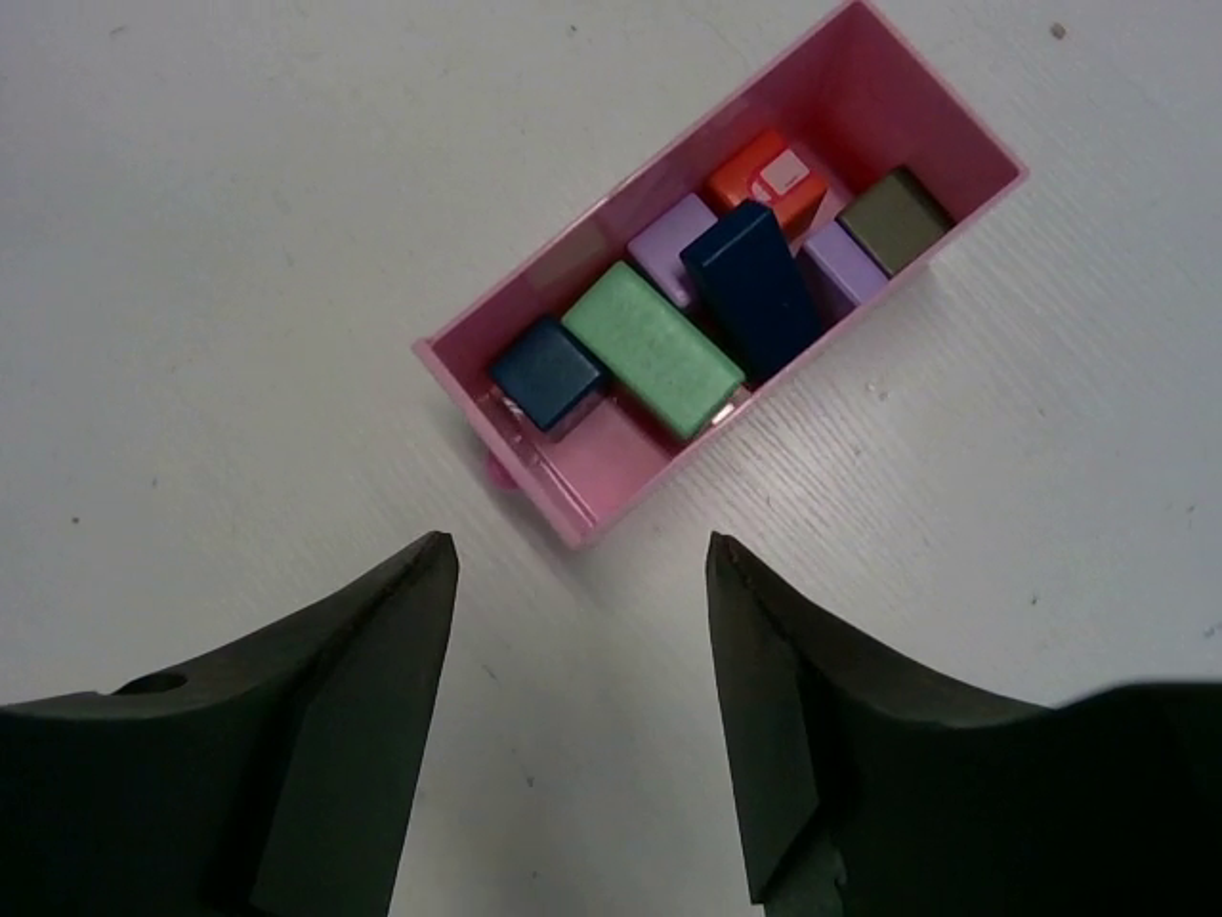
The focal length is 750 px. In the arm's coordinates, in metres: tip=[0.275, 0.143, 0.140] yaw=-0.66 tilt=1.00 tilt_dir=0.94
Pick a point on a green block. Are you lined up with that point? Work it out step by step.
Green block: pixel (669, 363)
Going straight down, the gripper lands at: (610, 555)
Error right in the image ≈ 0.020 m
Error up in the image ≈ 0.062 m
Image right, in the arm's axes = (cos(yaw), sin(yaw)) = (cos(-0.66), sin(-0.66)) = (0.790, -0.613)
Image up, in the arm's axes = (-sin(yaw), cos(yaw)) = (0.613, 0.790)
Move = error right × image right + error up × image up = 0.020 × (0.790, -0.613) + 0.062 × (0.613, 0.790) = (0.054, 0.037) m
Target = tip + move = (0.275, 0.143) + (0.054, 0.037) = (0.329, 0.180) m
Length of the move = √(0.054² + 0.037²) = 0.065 m
Lined up (within 0.02 m)? 0.065 ≥ 0.02, so no
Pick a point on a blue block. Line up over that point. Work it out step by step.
Blue block: pixel (745, 272)
Going straight down, the gripper lands at: (610, 555)
Error right in the image ≈ 0.045 m
Error up in the image ≈ 0.088 m
Image right, in the arm's axes = (cos(yaw), sin(yaw)) = (cos(-0.66), sin(-0.66)) = (0.790, -0.613)
Image up, in the arm's axes = (-sin(yaw), cos(yaw)) = (0.613, 0.790)
Move = error right × image right + error up × image up = 0.045 × (0.790, -0.613) + 0.088 × (0.613, 0.790) = (0.089, 0.042) m
Target = tip + move = (0.275, 0.143) + (0.089, 0.042) = (0.364, 0.185) m
Length of the move = √(0.089² + 0.042²) = 0.098 m
Already lined up (within 0.02 m)? 0.098 ≥ 0.02, so no
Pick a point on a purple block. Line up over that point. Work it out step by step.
Purple block: pixel (846, 277)
Going straight down, the gripper lands at: (610, 555)
Error right in the image ≈ 0.079 m
Error up in the image ≈ 0.091 m
Image right, in the arm's axes = (cos(yaw), sin(yaw)) = (cos(-0.66), sin(-0.66)) = (0.790, -0.613)
Image up, in the arm's axes = (-sin(yaw), cos(yaw)) = (0.613, 0.790)
Move = error right × image right + error up × image up = 0.079 × (0.790, -0.613) + 0.091 × (0.613, 0.790) = (0.118, 0.023) m
Target = tip + move = (0.275, 0.143) + (0.118, 0.023) = (0.393, 0.166) m
Length of the move = √(0.118² + 0.023²) = 0.120 m
Already lined up (within 0.02 m)? 0.120 ≥ 0.02, so no
